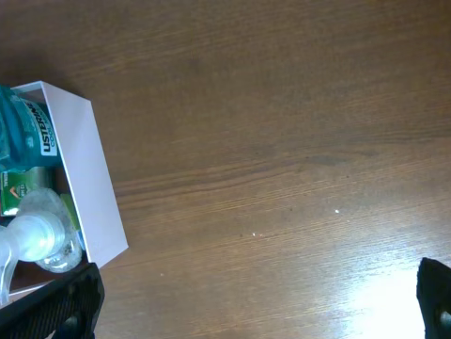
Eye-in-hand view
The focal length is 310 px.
The blue mouthwash bottle located at column 1, row 123 — how much sideways and how much up or down to line up? Roughly is fine. Left by 20 cm / up by 0 cm
Does the TCP fall short of the blue mouthwash bottle located at column 1, row 123 after 9.8 cm along its heading? Write 1 for yes and 0 for no. 1
